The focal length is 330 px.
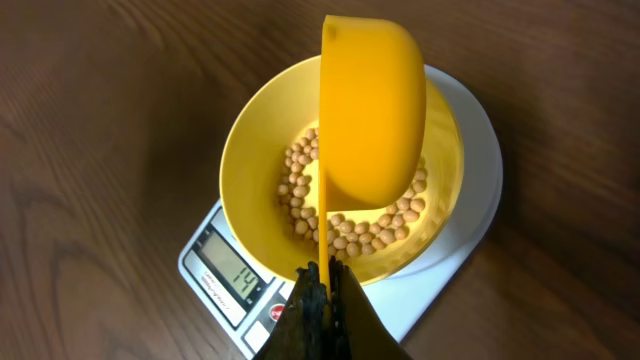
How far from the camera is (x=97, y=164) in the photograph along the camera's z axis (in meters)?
0.322

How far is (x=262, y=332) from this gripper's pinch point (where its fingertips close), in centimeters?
13.1

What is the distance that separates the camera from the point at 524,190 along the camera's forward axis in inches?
7.89

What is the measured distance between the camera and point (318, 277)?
8.4 centimetres

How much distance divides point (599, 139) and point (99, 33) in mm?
505

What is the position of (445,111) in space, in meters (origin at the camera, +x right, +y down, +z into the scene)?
(0.056, -0.029, 0.141)

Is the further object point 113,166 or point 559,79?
point 113,166

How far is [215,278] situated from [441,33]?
0.820 ft

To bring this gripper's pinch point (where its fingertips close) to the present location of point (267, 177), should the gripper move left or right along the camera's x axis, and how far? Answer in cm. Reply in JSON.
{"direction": "left", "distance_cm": 2.9}

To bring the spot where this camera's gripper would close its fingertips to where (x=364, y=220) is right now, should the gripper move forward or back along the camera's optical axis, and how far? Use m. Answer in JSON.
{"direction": "forward", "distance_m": 0.086}

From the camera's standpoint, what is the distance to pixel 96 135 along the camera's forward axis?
0.336 m

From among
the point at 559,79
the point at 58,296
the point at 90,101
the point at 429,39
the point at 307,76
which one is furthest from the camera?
the point at 90,101

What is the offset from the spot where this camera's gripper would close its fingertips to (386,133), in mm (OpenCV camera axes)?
(21, -48, 1)

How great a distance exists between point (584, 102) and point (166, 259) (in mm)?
320

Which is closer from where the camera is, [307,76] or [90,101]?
[307,76]

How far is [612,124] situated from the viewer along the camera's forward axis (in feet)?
0.647

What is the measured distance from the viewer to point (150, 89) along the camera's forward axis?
333mm

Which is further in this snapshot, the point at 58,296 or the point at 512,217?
the point at 58,296

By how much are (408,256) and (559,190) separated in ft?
0.419

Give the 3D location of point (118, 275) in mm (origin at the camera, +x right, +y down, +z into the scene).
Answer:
(-168, 82, 272)

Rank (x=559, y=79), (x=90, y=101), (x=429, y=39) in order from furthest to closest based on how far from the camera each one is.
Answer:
(x=90, y=101) > (x=429, y=39) > (x=559, y=79)

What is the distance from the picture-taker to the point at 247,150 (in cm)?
18.4

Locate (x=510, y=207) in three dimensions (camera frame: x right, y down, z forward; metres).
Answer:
(0.120, 0.018, 0.200)

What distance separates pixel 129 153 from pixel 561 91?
1.180 feet

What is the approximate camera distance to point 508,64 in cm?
22.8

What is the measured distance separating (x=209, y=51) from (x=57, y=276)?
254mm

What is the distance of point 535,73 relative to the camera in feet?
0.724
